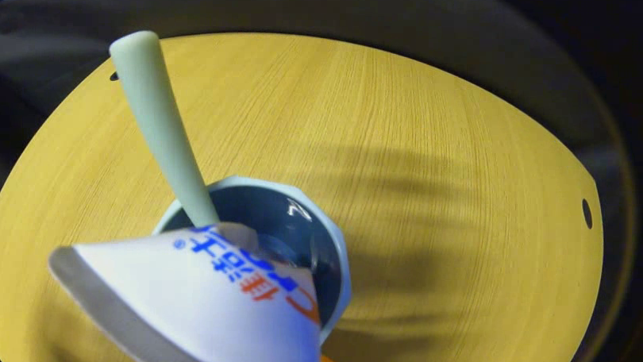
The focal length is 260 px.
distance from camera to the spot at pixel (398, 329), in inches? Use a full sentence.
Measured from the camera, the spot at pixel (398, 329) is 7.3 inches away.
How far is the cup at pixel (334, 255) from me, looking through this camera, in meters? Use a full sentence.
From the lens, the cup at pixel (334, 255) is about 0.103 meters away.
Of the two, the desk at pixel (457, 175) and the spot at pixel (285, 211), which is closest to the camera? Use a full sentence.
Of the desk at pixel (457, 175) and the spot at pixel (285, 211), the lower depth value goes to the spot at pixel (285, 211).
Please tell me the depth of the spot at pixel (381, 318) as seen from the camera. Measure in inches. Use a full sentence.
The spot at pixel (381, 318) has a depth from the camera of 7.4 inches.
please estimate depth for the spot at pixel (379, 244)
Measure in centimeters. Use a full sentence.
The camera sees the spot at pixel (379, 244) at a depth of 22.0 centimeters.
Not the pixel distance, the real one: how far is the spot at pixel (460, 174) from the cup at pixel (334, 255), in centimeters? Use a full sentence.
The estimated distance from the cup at pixel (334, 255) to the spot at pixel (460, 174) is 24.0 centimeters.
